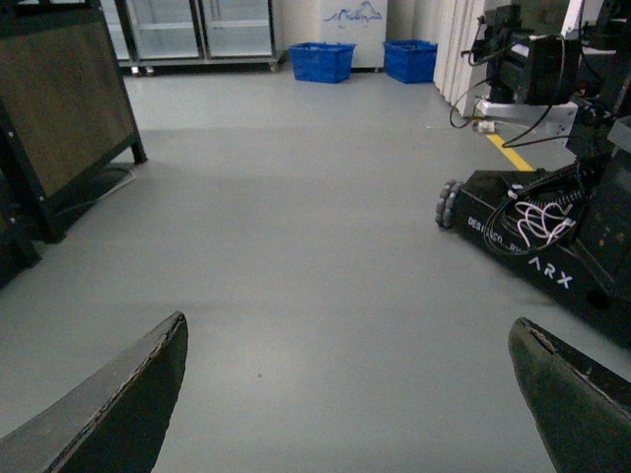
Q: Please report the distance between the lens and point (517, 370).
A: 99 mm
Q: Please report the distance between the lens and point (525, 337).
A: 93 mm
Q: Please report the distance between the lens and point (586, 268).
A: 799 mm
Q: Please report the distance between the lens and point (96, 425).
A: 64 mm
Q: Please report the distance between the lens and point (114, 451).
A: 70 mm
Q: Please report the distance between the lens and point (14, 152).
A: 1047 mm
